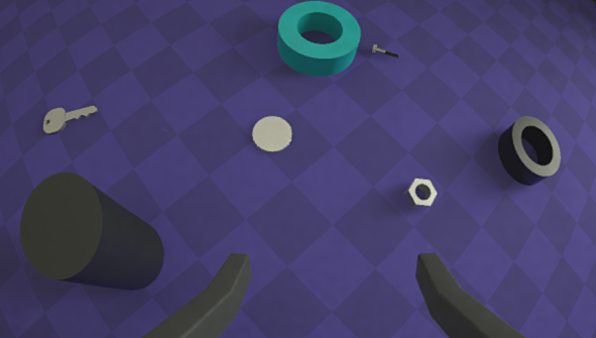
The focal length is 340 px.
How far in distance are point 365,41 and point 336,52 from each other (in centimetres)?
4.5

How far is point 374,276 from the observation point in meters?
0.18

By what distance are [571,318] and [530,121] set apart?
0.490ft

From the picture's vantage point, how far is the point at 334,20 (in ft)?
0.74

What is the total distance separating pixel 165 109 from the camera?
20.8 centimetres

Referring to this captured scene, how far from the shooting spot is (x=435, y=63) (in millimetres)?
239

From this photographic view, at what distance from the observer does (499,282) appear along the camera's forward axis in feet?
0.59

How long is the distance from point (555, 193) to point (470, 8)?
0.624ft

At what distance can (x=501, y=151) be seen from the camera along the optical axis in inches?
8.24

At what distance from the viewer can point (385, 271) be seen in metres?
0.18

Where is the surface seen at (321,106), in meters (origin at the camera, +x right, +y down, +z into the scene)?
(0.015, -0.040, 0.216)

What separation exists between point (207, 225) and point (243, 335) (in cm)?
6.3

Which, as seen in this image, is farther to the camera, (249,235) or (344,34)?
(344,34)

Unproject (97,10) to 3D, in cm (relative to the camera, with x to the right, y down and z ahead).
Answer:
(-17.9, -13.4, 23.9)

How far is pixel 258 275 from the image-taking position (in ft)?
0.57
